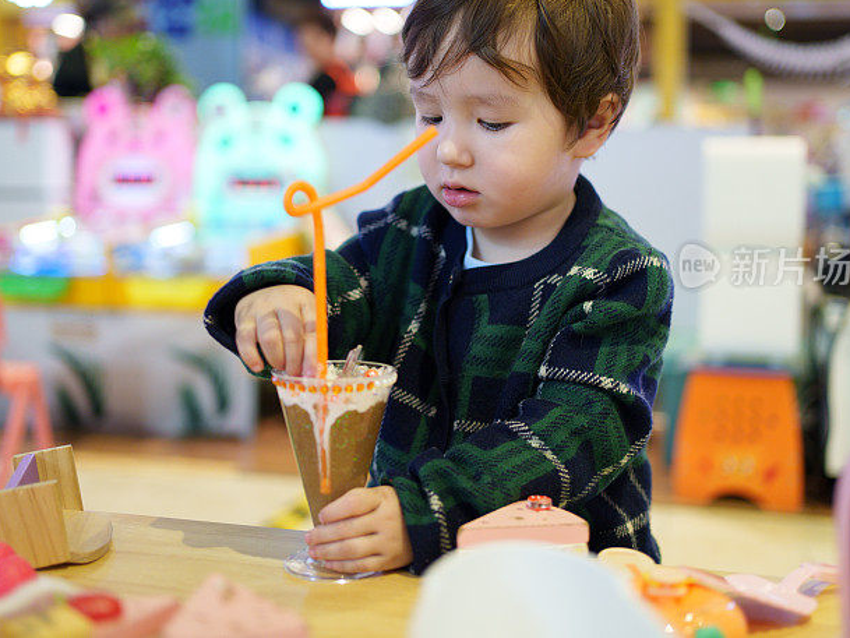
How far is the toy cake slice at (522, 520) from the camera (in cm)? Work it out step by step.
Endpoints: (457, 531), (589, 536)
Real size ≈ 9.0 cm
Size in the image = √((589 − 457)² + (536 − 531)²) = 132 px
Focal length ≈ 970 px
Distance = focal length × real size / size in the image = 970 × 9.0 / 132 = 66.1 cm
